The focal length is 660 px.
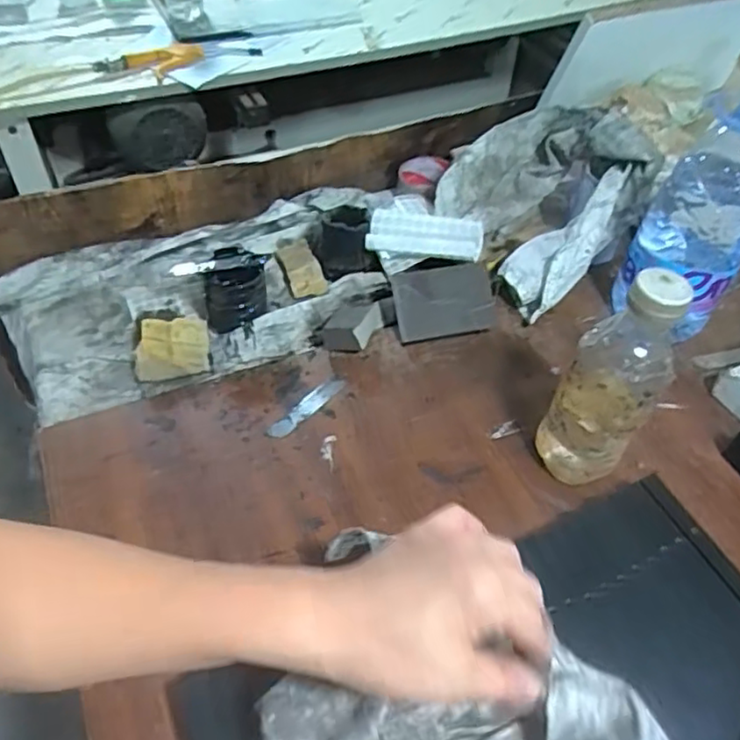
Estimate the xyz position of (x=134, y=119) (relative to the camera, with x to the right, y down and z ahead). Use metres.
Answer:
(-0.401, -0.426, 1.122)

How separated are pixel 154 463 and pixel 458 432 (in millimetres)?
273

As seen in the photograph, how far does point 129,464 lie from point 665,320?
0.45 metres

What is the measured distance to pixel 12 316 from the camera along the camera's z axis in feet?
2.43

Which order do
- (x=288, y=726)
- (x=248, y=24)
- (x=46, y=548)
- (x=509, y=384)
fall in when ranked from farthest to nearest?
(x=248, y=24)
(x=509, y=384)
(x=288, y=726)
(x=46, y=548)

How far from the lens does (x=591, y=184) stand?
719 millimetres

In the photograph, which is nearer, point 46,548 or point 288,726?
point 46,548

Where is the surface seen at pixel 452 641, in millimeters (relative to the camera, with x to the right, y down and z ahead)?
(37, 121, 294)

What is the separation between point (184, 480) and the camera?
567 mm

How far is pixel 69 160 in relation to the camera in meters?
1.40

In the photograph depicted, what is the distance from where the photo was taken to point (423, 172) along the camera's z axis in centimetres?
89.9

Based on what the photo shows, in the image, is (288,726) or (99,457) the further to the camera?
(99,457)

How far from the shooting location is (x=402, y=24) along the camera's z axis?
1.18m

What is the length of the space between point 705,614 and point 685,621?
1.7cm

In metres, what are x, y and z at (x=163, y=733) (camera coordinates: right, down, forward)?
(-0.139, 0.245, 0.444)

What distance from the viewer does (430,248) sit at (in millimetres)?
703

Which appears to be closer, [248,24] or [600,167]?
[600,167]

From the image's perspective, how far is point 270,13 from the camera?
1141mm

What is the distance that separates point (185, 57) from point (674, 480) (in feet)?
3.07

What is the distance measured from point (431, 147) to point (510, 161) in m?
0.12

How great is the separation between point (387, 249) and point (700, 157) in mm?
313

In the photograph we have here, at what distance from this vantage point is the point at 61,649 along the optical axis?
0.997 ft

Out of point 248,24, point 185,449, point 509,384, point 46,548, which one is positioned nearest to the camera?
point 46,548
